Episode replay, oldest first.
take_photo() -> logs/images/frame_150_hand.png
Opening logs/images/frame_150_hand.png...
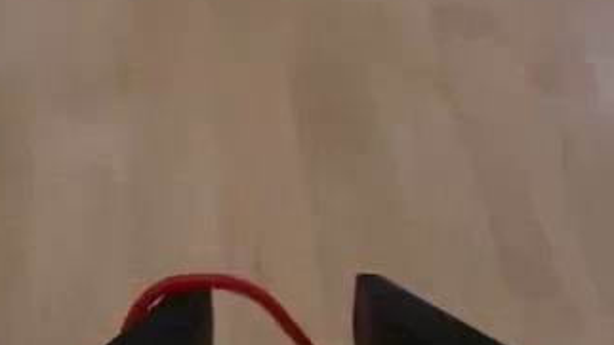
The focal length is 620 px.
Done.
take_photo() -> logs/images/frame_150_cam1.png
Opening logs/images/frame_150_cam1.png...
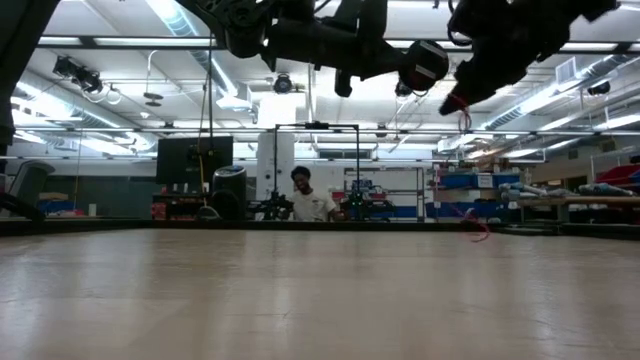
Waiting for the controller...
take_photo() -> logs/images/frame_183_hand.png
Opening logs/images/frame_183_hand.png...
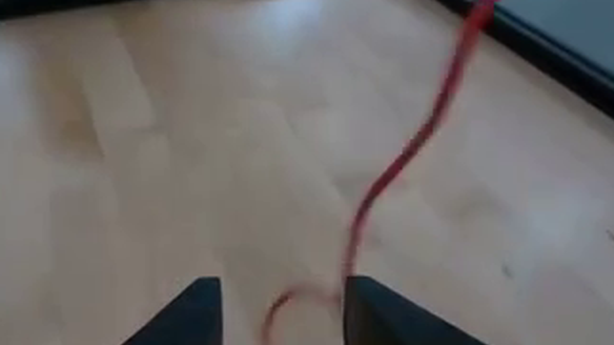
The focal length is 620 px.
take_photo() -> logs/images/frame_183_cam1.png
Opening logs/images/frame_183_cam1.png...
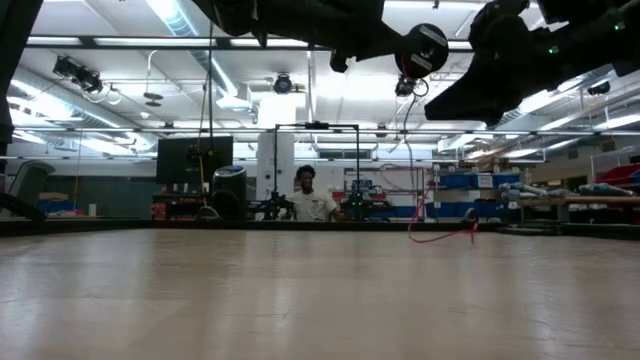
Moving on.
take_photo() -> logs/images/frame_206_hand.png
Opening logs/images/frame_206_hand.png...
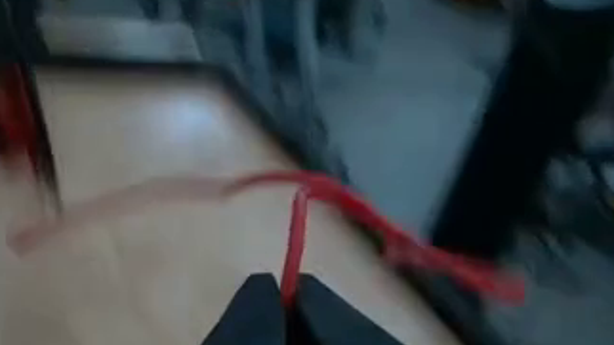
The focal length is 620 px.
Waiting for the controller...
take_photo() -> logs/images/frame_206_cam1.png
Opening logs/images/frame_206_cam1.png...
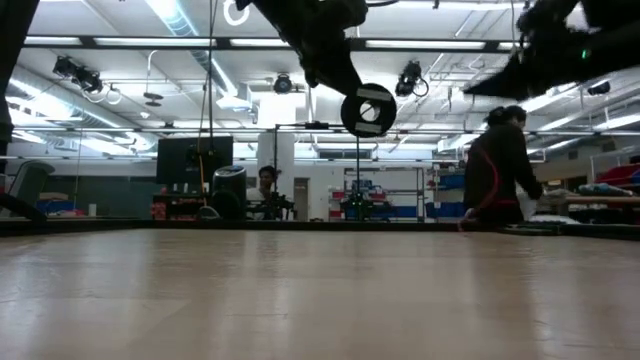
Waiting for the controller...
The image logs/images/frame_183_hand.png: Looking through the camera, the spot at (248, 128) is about 43.2cm away.
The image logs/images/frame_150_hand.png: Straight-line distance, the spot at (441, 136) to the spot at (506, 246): 6.5cm.
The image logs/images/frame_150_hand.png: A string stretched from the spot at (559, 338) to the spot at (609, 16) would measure 21.2cm.
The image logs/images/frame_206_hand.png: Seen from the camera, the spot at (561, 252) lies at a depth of 236.1cm.
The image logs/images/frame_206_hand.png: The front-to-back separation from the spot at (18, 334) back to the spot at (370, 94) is 318.6cm.
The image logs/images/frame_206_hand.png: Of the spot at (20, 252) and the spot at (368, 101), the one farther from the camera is the spot at (368, 101).
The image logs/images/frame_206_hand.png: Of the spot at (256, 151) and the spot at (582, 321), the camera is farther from the spot at (582, 321).
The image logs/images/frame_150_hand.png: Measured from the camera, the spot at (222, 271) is 27.4cm away.
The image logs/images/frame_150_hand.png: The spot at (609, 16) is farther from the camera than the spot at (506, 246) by 9.3cm.
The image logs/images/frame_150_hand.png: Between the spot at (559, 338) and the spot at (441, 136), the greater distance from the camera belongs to the spot at (441, 136).
